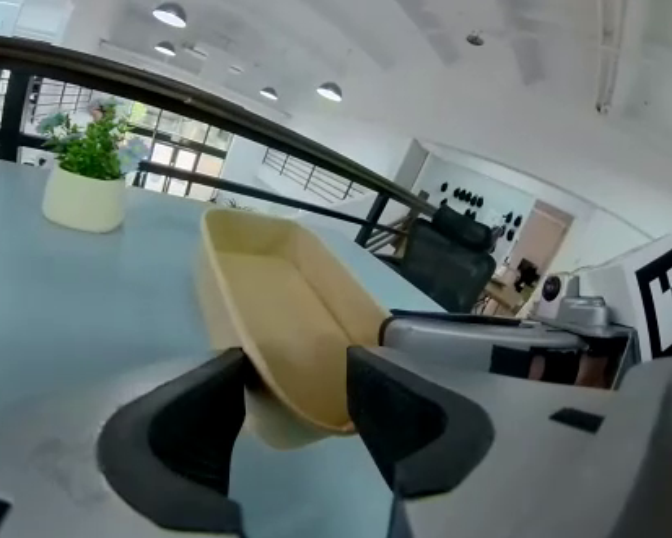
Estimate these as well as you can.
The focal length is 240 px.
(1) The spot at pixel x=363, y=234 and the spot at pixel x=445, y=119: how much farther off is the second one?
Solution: about 8.2 feet
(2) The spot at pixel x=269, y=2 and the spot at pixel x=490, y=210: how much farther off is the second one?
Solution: about 7.7 feet
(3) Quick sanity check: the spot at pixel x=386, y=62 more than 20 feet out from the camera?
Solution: no
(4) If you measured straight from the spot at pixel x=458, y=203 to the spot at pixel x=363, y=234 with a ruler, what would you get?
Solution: about 17.2 feet
